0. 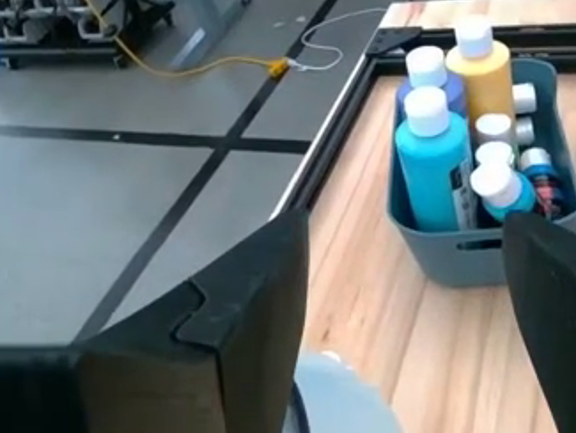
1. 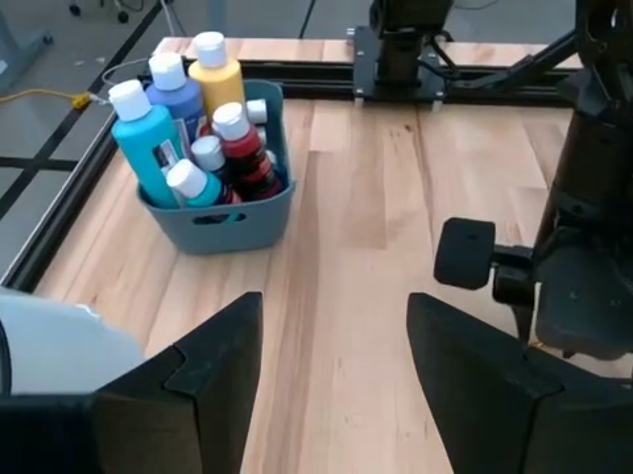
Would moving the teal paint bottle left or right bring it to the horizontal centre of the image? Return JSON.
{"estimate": "right"}

